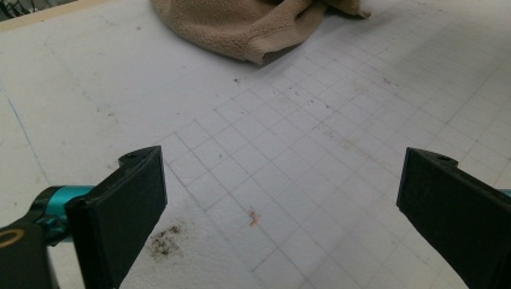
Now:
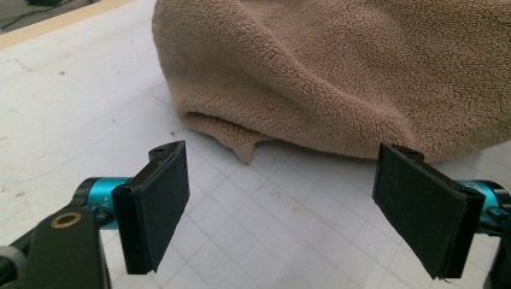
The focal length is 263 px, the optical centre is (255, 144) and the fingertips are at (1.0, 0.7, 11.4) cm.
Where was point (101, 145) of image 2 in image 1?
[174, 84]
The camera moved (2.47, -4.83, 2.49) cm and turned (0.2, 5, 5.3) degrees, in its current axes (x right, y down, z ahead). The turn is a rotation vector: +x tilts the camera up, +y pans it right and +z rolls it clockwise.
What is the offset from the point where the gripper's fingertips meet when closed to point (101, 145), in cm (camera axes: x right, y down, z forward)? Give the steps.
In image 1: (174, 84)
Lens distortion: small
Without the rotation = (174, 84) rotated by (-0.2, -5, -5.3) degrees = (143, 92)
Disparity in y = 92 - 145 = -53 px
Pixels from centre = 92 - 144 = -52 px
Depth = (focal length * move down - pixels from centre * move ahead) / disparity = (263 * (-4.83) - (-52) * 2.49) / (-53) = (-1270.29 - (-129.48)) / (-53) = -1140.81 / (-53) = 21.5 cm
Right of the camera = (x - centre x) * depth / focal length = (101 - 255) * 21.5 / 263 = -12.6 cm
Down from the camera = (y - centre y) * depth / focal length = (145 - 144) * 21.5 / 263 = 0.1 cm
From the fingertips = (right, down, depth) - fingertips = (-12.6, 0.1, 21.5) - (1.0, 0.7, 11.4) = (-13.6, -0.6, 10.1) cm
If I closed now, would that point be between the fingertips? no
